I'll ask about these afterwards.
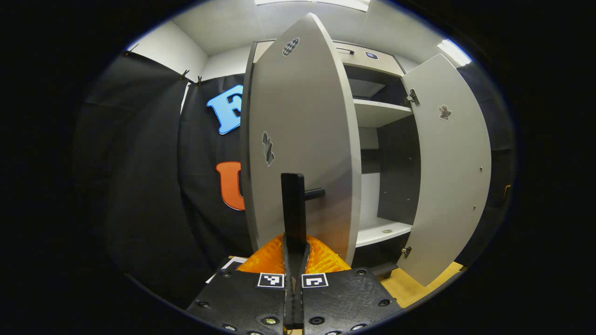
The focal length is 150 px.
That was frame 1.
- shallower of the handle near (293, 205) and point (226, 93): handle near (293, 205)
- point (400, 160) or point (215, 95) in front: point (400, 160)
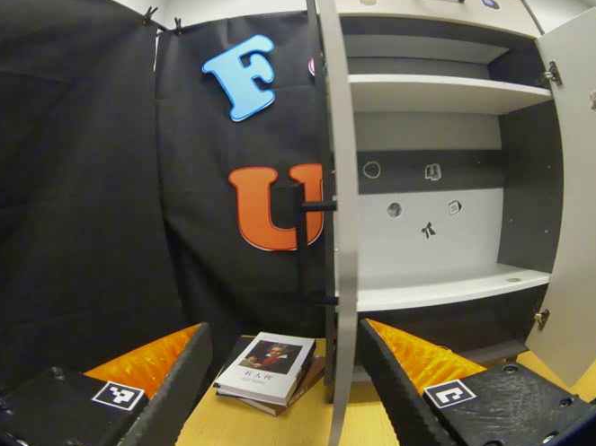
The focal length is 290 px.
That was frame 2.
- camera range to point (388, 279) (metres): 0.676
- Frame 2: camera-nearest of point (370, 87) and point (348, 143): point (348, 143)
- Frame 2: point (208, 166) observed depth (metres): 0.875
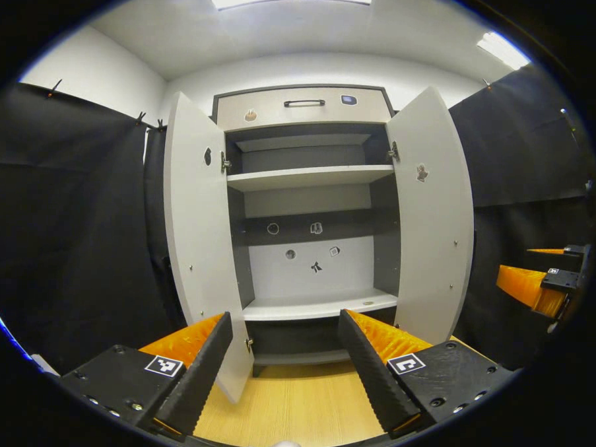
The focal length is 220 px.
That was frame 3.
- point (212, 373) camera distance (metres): 0.083
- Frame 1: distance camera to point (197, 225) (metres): 0.715
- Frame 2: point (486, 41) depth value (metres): 0.389
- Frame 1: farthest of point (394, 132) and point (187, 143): point (187, 143)
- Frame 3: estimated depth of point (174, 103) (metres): 0.247
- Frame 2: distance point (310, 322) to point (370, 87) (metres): 0.878
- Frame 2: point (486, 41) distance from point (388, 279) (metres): 0.679
